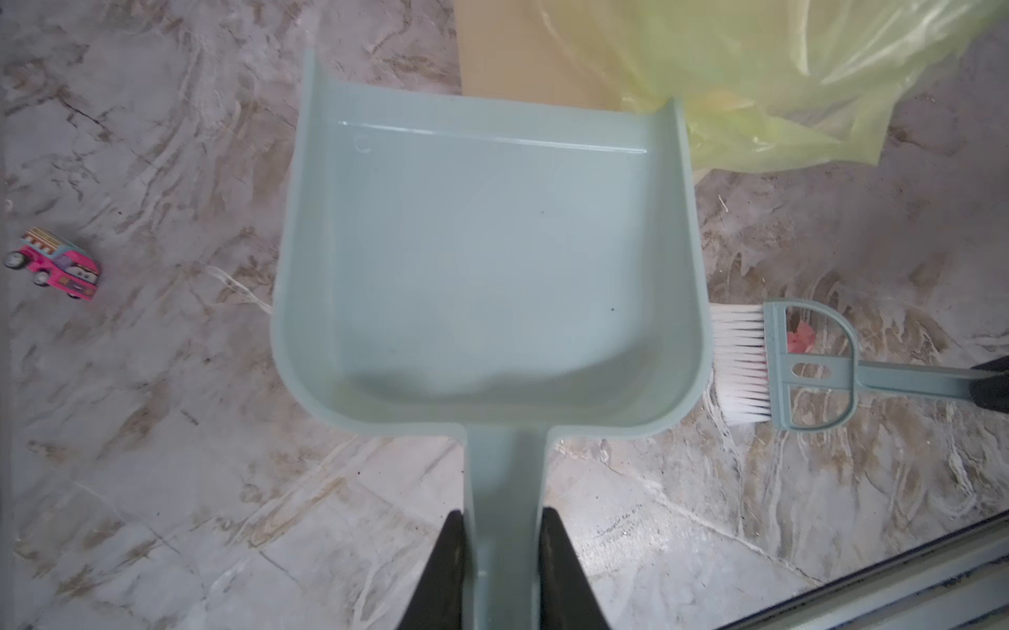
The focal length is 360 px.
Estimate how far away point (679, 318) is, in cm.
11.3
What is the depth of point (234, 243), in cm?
30.4
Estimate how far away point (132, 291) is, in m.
0.291
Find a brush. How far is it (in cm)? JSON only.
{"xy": [754, 377], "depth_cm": 28.9}
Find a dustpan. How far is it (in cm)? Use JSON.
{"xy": [492, 294], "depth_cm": 12.1}
